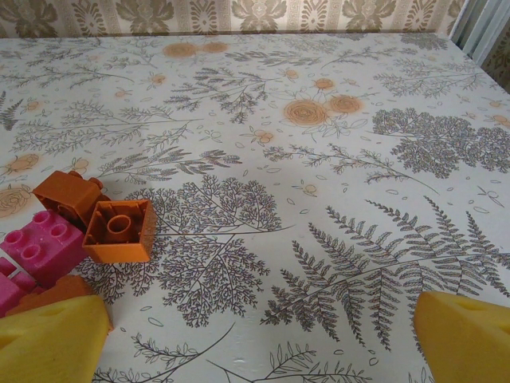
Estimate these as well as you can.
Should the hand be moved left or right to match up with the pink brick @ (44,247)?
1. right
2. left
2.
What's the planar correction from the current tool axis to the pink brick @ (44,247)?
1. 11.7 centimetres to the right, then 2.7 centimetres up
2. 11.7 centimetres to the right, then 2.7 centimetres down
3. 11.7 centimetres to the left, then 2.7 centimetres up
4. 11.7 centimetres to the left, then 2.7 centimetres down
4.
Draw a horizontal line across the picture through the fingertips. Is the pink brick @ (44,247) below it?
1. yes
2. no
2.
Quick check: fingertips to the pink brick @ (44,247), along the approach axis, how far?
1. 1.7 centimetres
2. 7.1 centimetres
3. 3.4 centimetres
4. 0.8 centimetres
2.
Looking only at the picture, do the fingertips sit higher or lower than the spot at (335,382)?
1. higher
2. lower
1.
